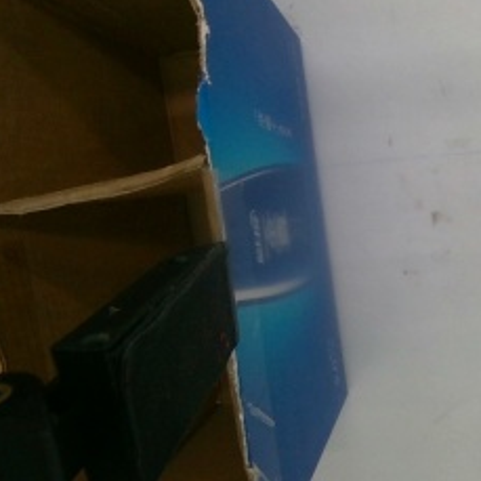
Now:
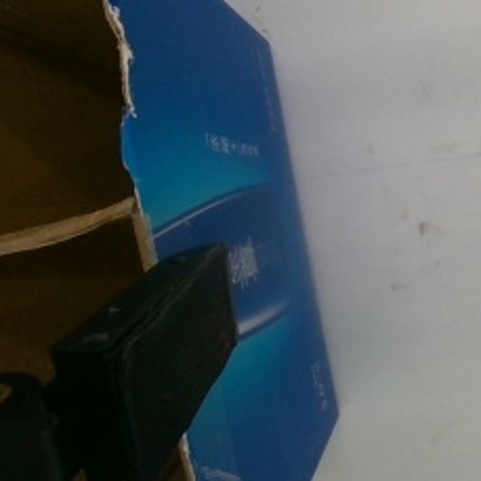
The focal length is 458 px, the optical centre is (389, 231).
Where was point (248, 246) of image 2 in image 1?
[283, 217]
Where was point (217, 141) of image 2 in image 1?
[262, 118]
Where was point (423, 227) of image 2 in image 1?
[435, 216]
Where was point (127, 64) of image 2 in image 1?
[204, 38]
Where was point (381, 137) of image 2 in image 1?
[400, 130]
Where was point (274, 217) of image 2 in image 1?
[301, 197]
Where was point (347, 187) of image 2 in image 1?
[366, 176]
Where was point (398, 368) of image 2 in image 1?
[406, 350]
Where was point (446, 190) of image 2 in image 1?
[459, 182]
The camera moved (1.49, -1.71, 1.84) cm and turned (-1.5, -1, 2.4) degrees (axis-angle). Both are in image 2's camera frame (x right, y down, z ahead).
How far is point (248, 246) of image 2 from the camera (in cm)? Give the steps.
In image 1: (283, 217)
Lens distortion: small
Corrected for the turn = (283, 217) rotated by (1.5, 1, -2.4) degrees = (291, 209)
Disparity in x = 291 - 248 = 43 px
Pixels from centre = 291 - 389 = -98 px
Depth = (focal length · move right - pixels from centre · move ahead) / disparity = (458 · 1.49 - (-98) · 1.84) / 43 = (682.42 - (-180.32)) / 43 = 862.74 / 43 = 20.1 cm
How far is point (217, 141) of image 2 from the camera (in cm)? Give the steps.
In image 1: (262, 118)
Lens distortion: small
Corrected for the turn = (262, 118) rotated by (1.5, 1, -2.4) degrees = (265, 111)
Disparity in x = 265 - 217 = 48 px
Pixels from centre = 265 - 389 = -124 px
Depth = (focal length · move right - pixels from centre · move ahead) / disparity = (458 · 1.49 - (-124) · 1.84) / 48 = (682.42 - (-228.16)) / 48 = 910.58 / 48 = 19.0 cm
